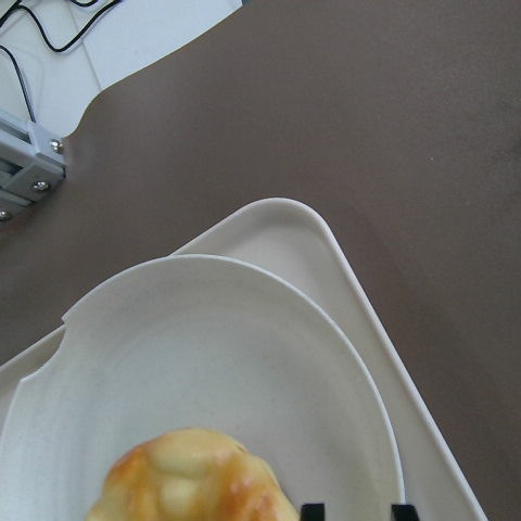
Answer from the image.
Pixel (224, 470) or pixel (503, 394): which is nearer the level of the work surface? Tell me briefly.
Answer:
Of pixel (224, 470) and pixel (503, 394), pixel (503, 394) is lower.
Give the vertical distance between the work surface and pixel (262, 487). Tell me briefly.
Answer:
Pixel (262, 487) is 1.6 in above the work surface.
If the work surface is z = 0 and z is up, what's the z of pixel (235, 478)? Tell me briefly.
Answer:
Measured up from the work surface, pixel (235, 478) is at 1.7 in.
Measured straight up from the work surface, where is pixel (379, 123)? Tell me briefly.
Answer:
Measured up from the work surface, pixel (379, 123) is at 0.0 in.
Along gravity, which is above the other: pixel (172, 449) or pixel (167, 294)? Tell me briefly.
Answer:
Of pixel (172, 449) and pixel (167, 294), pixel (172, 449) is higher.
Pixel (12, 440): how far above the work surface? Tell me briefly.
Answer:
Pixel (12, 440) is 1.2 in above the work surface.
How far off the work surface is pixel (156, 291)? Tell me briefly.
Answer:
Pixel (156, 291) is 0.7 in above the work surface.
